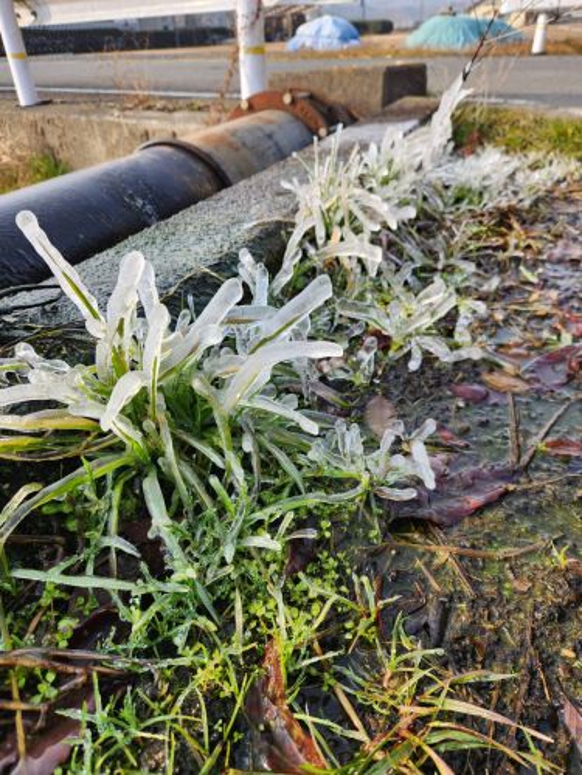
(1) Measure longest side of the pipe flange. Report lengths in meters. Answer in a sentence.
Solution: It measures roughly 0.35 m.
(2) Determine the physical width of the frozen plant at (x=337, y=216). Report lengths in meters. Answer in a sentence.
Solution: I'd say 0.24 m.
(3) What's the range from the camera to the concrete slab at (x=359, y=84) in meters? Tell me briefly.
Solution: Somewhere near 2.71 m.
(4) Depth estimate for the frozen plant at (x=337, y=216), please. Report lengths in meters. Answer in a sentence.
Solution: The depth is 1.62 m.
